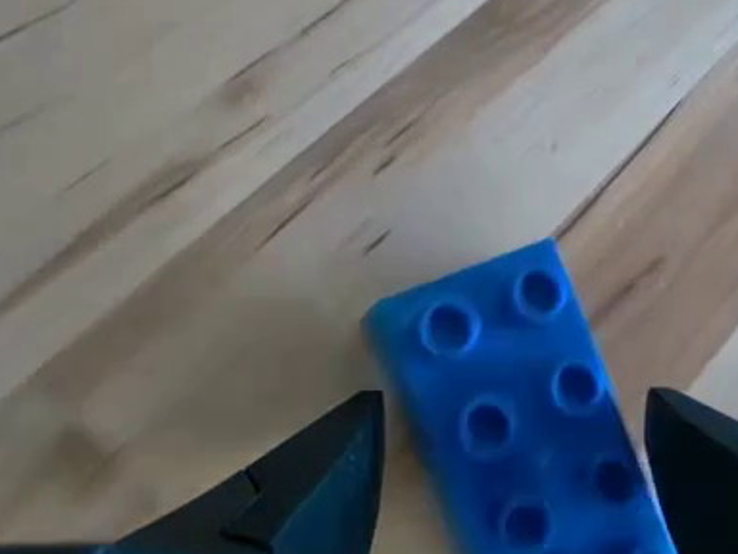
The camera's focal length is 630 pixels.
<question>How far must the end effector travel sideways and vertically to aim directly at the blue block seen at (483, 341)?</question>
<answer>For the TCP to aim directly at the blue block, the required in-plane correction is 7 mm to the left and 15 mm up.</answer>
